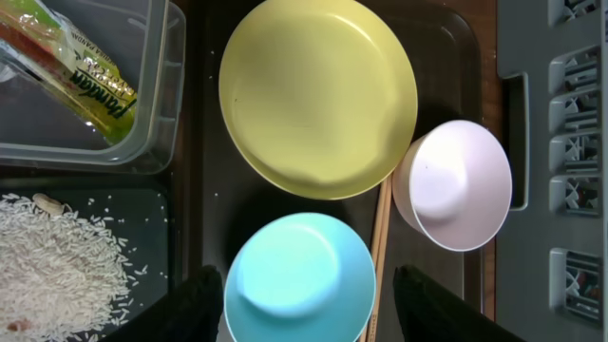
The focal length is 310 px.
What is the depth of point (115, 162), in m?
0.149
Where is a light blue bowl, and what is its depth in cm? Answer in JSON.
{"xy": [300, 293], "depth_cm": 27.6}
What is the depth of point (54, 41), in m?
0.203
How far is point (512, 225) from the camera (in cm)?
33.6
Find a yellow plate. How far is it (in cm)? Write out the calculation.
Position in the image: (319, 101)
Opposite edges: (220, 99), (416, 99)
Span in the image = 416 - 220 = 196 px
Physical span ≈ 18.2 cm
Distance from the camera = focal length × physical span / span in the image = 310 × 18.2 / 196 = 28.8 cm
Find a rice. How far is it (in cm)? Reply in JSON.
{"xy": [62, 272], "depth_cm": 21.6}
